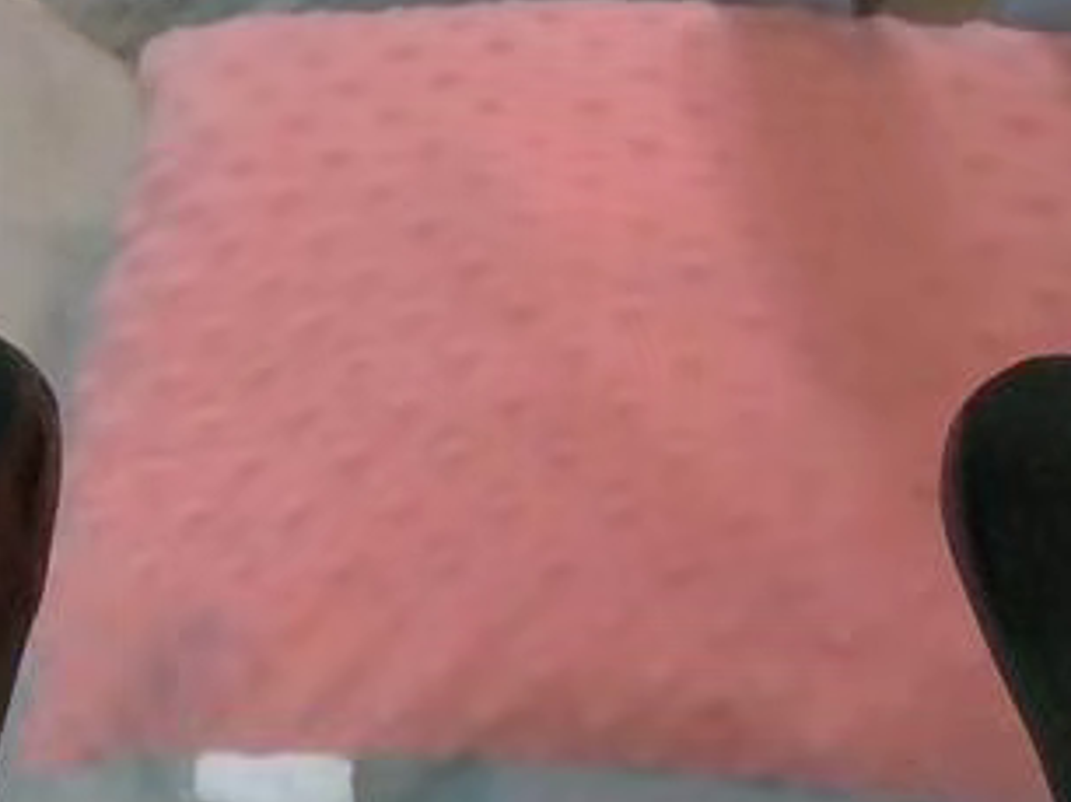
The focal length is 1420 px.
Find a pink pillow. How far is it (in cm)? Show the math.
Position in the image: (547, 337)
Edges: (770, 774), (816, 23)
Span in pixels = √((816 − 770)² + (774 − 23)²) = 752 px
Real span ≈ 20.7 cm
Depth = focal length × real span ÷ span in pixels = 1420 × 20.7 ÷ 752 = 39.1 cm
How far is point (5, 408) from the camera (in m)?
0.09
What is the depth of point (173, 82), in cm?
43.7
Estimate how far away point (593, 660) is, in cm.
34.2
